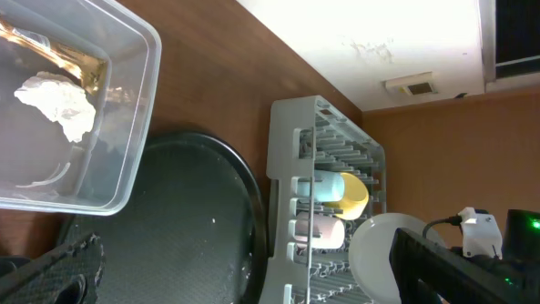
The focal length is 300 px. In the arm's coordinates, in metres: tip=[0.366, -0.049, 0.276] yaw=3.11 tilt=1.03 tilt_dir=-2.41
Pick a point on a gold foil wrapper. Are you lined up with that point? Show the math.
Gold foil wrapper: pixel (86, 66)
Going straight down, the gripper lands at: (46, 213)
Offset right in the picture ≈ 0.037 m
Offset up in the picture ≈ 0.147 m
Picture right, in the arm's axes = (cos(yaw), sin(yaw)) = (cos(3.11), sin(3.11)) = (-1.000, 0.032)
Picture up, in the arm's axes = (-sin(yaw), cos(yaw)) = (-0.032, -1.000)
Move = offset right * picture right + offset up * picture up = 0.037 * (-1.000, 0.032) + 0.147 * (-0.032, -1.000) = (-0.042, -0.146) m
Goal = tip + move = (0.366, -0.049) + (-0.042, -0.146) = (0.324, -0.195) m
Length of the move = sqrt((-0.042)^2 + (-0.146)^2) = 0.152 m
Lined up (within 0.02 m)? 0.152 >= 0.02, so no
